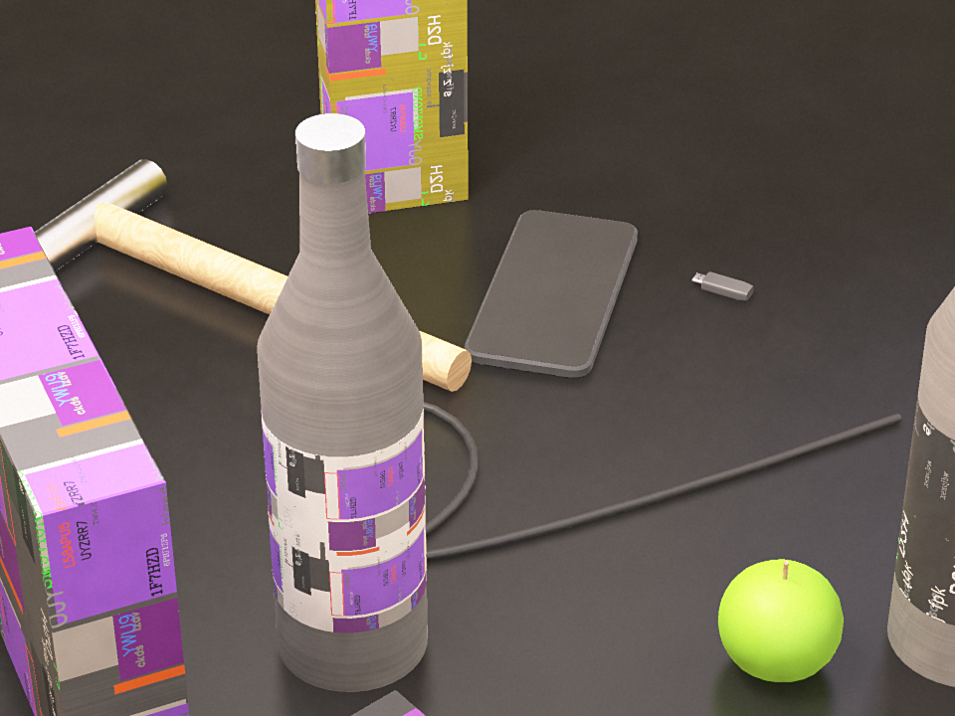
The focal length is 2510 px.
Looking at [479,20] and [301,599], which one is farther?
[479,20]

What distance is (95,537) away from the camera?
1.073 meters

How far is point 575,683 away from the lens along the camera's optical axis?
4.075 ft

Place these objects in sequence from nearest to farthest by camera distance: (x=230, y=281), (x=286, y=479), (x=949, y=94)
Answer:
(x=286, y=479)
(x=230, y=281)
(x=949, y=94)

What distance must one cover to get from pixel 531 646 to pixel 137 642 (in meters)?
0.231

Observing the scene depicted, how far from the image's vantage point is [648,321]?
58.40 inches

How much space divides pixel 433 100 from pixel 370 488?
0.434 metres

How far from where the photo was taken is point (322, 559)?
46.71 inches

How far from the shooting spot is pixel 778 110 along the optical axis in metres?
1.672

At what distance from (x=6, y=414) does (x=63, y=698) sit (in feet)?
0.425

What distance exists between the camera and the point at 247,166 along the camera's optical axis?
161.9 centimetres

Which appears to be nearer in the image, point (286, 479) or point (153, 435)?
point (286, 479)

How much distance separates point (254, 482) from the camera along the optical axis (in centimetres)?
136.6

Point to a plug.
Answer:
[724, 285]

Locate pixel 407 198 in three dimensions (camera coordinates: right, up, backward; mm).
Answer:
(-44, 100, -1575)

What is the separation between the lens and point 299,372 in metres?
1.127

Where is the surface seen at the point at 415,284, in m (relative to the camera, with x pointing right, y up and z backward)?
(-0.038, 0.044, -1.514)

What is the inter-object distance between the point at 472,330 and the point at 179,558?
0.244m

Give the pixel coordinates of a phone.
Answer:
[552, 294]
